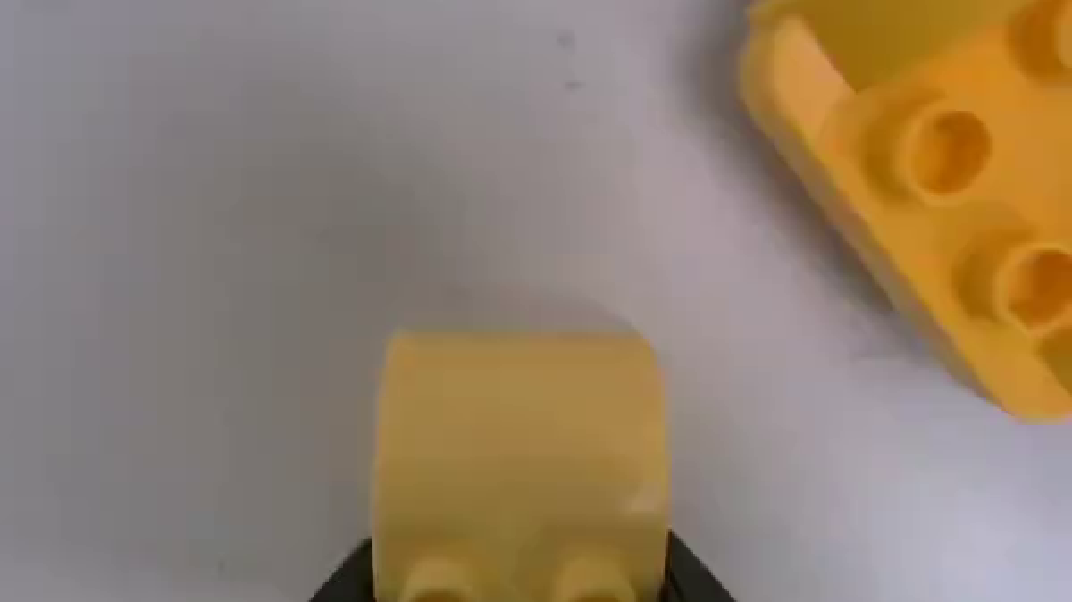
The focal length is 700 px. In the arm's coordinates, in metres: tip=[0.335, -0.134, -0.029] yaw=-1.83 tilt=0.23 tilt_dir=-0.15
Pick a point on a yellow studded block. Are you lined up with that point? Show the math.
Yellow studded block: at (519, 436)
Spot straight below the gripper: (519, 570)
Gap right in the picture ≈ 0.001 m
Gap up in the picture ≈ 0.027 m
Picture right, in the arm's axes = (cos(yaw), sin(yaw)) = (cos(-1.83), sin(-1.83)) = (-0.256, -0.967)
Picture up, in the arm's axes = (-sin(yaw), cos(yaw)) = (0.967, -0.256)
Move = gap right × picture right + gap up × picture up = 0.001 × (-0.256, -0.967) + 0.027 × (0.967, -0.256) = (0.026, -0.008) m
New position = tip + move = (0.335, -0.134) + (0.026, -0.008) = (0.361, -0.142) m
Length of the move = √(0.026² + (-0.008)²) = 0.027 m
Lined up (within 0.02 m)? 0.027 ≥ 0.02, so no
